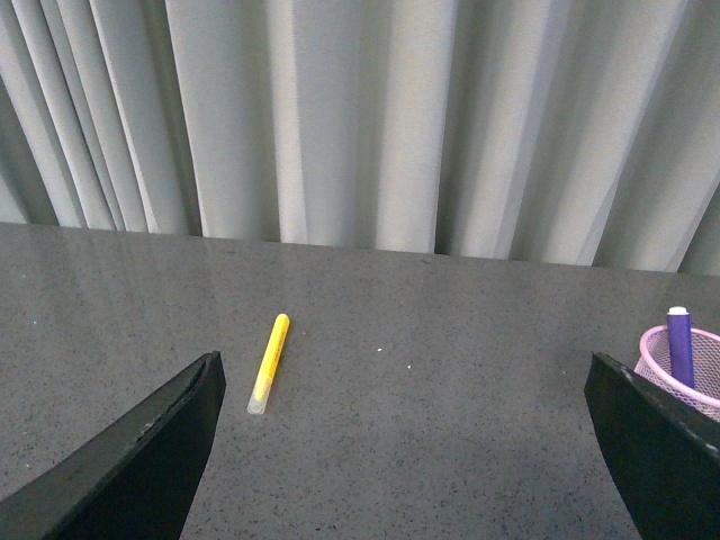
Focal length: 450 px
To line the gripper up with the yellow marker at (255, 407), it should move 4.0 in to the left and 9.2 in down.
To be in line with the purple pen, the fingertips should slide 10.0 in to the right.
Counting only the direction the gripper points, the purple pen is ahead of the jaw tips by 8.7 in.
